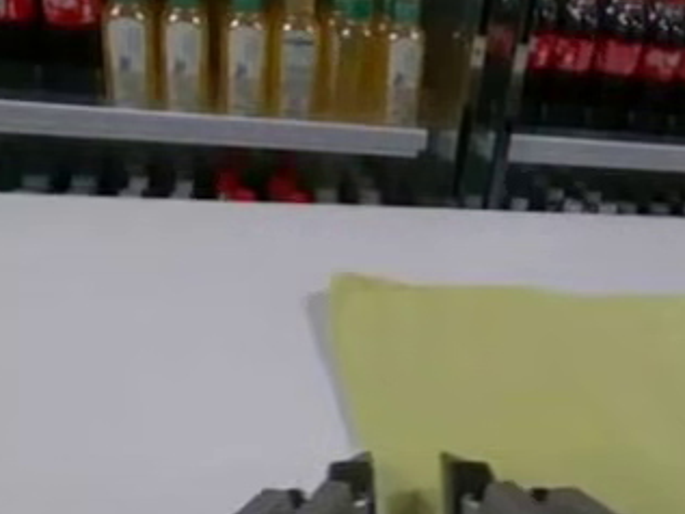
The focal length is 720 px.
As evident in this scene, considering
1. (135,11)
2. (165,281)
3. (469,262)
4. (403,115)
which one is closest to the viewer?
(165,281)

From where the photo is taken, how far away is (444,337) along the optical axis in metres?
0.34

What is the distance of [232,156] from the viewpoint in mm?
1107

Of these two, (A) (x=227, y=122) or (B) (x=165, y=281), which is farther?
(A) (x=227, y=122)

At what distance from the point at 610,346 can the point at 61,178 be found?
0.95 metres

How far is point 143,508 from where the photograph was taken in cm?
22.7

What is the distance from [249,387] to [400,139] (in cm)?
75.0

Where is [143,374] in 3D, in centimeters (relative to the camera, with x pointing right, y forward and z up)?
(-8.1, 29.3, -4.9)

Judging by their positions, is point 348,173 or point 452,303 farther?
point 348,173

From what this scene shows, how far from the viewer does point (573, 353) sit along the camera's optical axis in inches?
13.49

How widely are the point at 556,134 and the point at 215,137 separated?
49.5 centimetres

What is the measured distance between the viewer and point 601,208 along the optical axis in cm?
120.6

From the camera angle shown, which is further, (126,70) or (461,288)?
(126,70)

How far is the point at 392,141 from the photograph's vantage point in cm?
99.9

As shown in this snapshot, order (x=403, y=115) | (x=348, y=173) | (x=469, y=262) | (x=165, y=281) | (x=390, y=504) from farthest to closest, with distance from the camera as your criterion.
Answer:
(x=348, y=173) > (x=403, y=115) > (x=469, y=262) > (x=165, y=281) > (x=390, y=504)

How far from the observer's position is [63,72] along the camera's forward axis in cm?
91.9

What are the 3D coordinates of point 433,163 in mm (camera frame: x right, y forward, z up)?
(127, 999, 130)

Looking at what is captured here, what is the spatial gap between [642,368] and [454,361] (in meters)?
0.10

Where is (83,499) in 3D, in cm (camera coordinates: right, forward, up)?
(-8.3, 22.7, -7.8)

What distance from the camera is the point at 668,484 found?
0.26 m

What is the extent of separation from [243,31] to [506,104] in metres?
0.35

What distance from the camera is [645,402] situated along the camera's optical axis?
1.022ft

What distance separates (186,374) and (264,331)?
4.9cm
